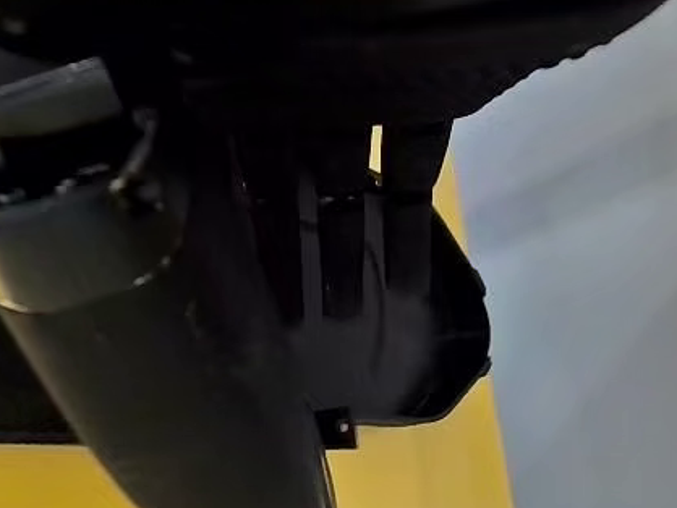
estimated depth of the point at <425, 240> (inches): 5.1
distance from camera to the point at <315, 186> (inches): 4.4
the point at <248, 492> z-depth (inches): 3.0
